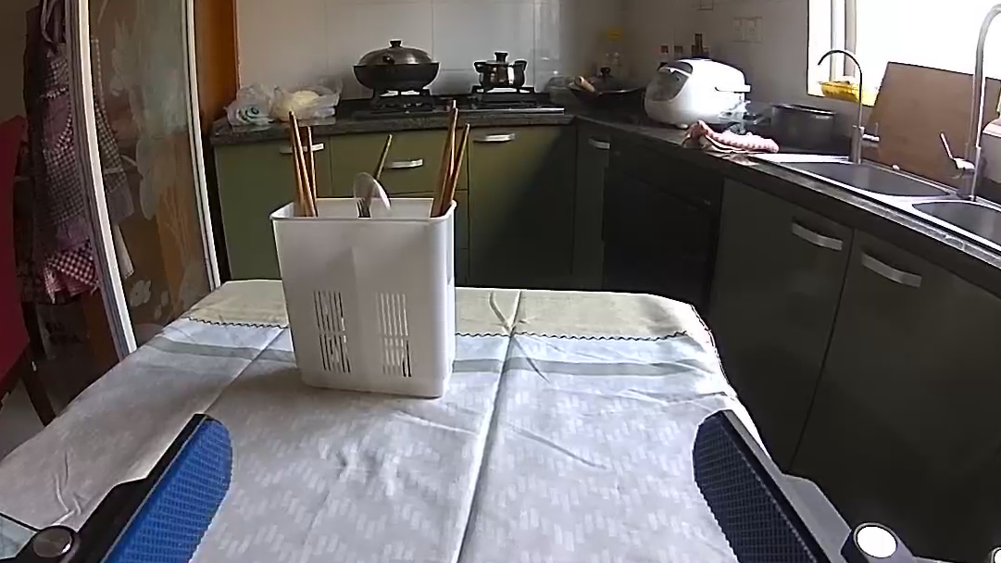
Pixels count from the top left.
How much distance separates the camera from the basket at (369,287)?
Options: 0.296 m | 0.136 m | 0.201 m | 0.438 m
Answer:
0.438 m
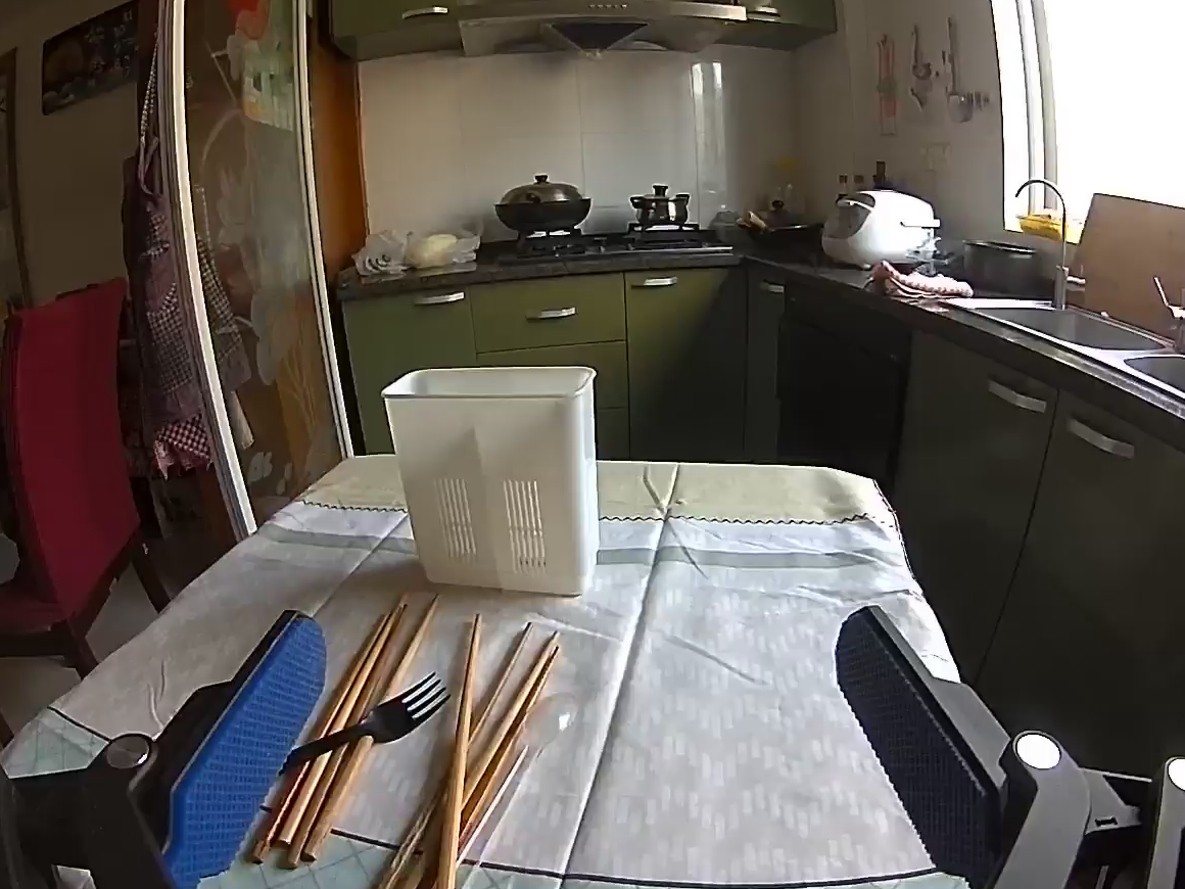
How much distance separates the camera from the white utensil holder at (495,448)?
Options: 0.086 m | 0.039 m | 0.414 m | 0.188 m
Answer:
0.414 m
